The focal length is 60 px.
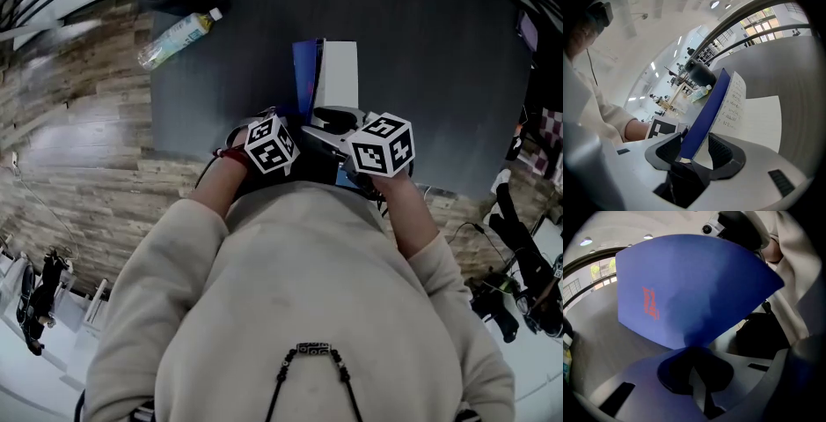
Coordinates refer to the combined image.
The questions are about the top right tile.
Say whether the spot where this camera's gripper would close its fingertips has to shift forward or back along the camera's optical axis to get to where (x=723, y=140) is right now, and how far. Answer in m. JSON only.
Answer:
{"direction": "back", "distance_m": 0.028}

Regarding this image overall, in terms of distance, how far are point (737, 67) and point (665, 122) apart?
0.430m

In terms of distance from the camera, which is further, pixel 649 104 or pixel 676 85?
pixel 649 104

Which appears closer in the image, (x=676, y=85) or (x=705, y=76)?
(x=705, y=76)

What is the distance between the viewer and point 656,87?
195.05 inches

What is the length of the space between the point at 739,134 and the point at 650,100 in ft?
20.982

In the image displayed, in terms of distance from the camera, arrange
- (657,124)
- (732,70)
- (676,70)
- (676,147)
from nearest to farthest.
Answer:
1. (676,147)
2. (657,124)
3. (732,70)
4. (676,70)

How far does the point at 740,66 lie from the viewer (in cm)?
27.7

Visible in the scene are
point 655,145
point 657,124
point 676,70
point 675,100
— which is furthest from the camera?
point 676,70

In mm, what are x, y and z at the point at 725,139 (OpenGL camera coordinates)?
(44, -53, -80)

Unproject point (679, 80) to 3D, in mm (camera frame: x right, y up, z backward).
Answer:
(-532, 772, -2054)

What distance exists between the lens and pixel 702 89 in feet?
1.239

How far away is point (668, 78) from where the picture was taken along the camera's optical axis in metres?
5.002

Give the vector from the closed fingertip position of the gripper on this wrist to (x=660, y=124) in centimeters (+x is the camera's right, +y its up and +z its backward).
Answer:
(-6.7, 0.6, -1.4)

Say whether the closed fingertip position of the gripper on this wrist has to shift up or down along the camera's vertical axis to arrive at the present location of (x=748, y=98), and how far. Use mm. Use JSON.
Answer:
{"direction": "up", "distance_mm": 68}

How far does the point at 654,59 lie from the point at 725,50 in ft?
7.809

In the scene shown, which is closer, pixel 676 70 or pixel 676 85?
pixel 676 85

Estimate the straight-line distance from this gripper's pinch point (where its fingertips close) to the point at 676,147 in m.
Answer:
0.036

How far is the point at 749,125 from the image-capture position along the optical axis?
134 millimetres

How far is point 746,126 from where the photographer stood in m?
0.140

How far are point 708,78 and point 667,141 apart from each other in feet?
1.250

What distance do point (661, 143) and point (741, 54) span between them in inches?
23.68

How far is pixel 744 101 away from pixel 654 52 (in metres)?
2.744

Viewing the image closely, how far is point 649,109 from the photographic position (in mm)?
5093

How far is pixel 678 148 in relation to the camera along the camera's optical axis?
0.305ft

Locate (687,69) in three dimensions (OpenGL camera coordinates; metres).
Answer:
(-0.046, 0.202, -0.354)

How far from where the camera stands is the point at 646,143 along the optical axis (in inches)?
2.27
